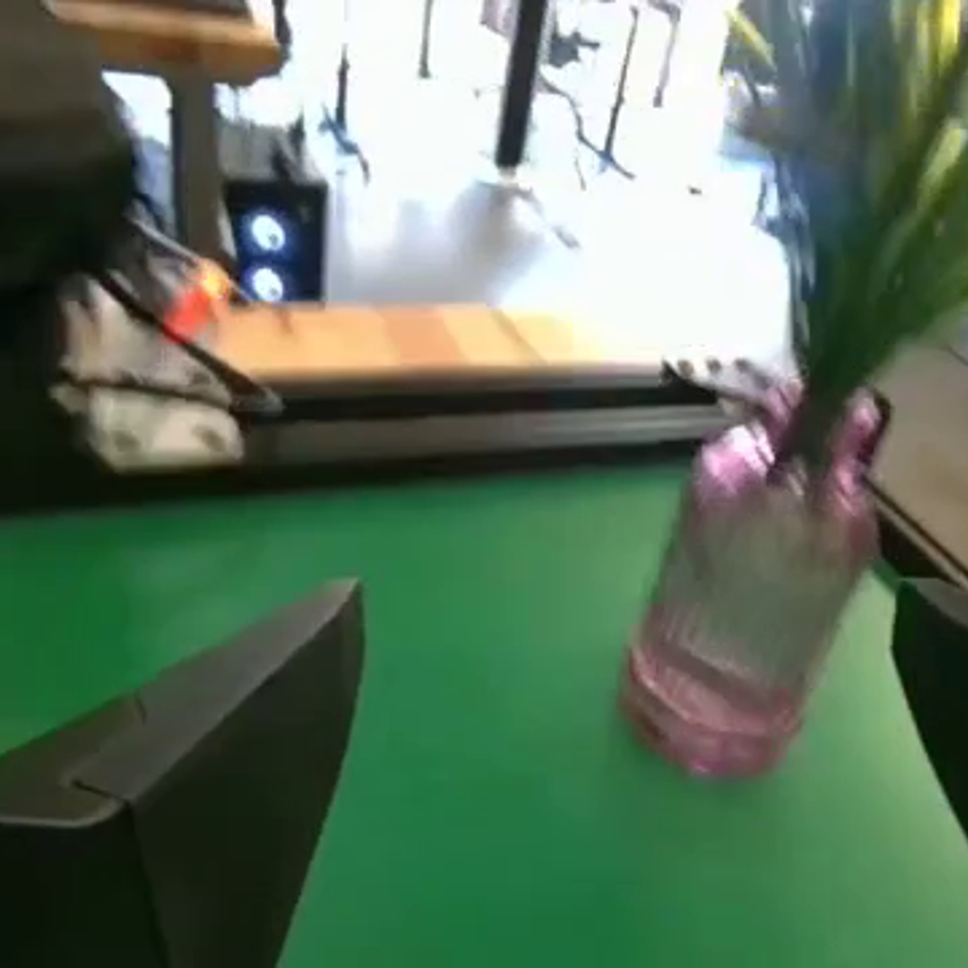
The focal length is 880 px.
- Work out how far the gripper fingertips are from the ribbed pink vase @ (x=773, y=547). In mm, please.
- 143 millimeters
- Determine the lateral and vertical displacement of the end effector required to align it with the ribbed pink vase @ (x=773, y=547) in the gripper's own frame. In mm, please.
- right by 46 millimeters, down by 49 millimeters
